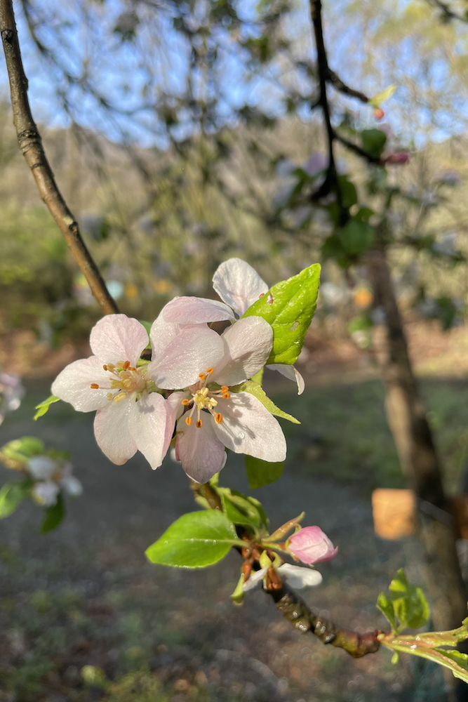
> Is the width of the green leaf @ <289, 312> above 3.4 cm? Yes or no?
No
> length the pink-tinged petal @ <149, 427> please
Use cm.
A ruler laid along the pink-tinged petal @ <149, 427> would read about 2.3 cm.
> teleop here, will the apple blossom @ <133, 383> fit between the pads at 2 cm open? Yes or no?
No
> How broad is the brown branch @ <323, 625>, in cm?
Width-wise, the brown branch @ <323, 625> comes in at 0.7 cm.
